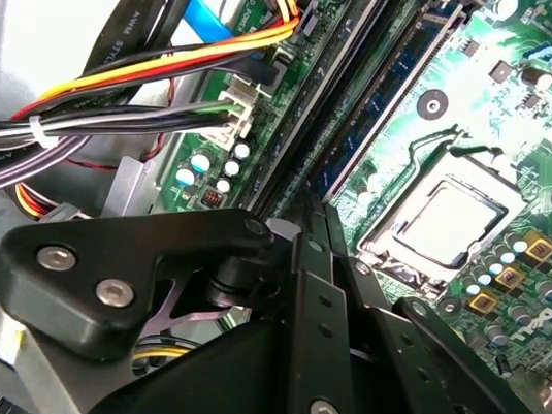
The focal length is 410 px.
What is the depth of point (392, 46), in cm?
14.5
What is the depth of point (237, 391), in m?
0.069
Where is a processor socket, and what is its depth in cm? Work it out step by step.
Location: (459, 203)
Edge pixels: (389, 274), (492, 165)
Span in pixels = sqrt((492 - 389)^2 + (274 - 165)^2) = 150 px
Physical span ≈ 6.7 cm
Depth = focal length * physical span / span in pixels = 410 * 6.7 / 150 = 18.3 cm
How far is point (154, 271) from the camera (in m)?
0.082
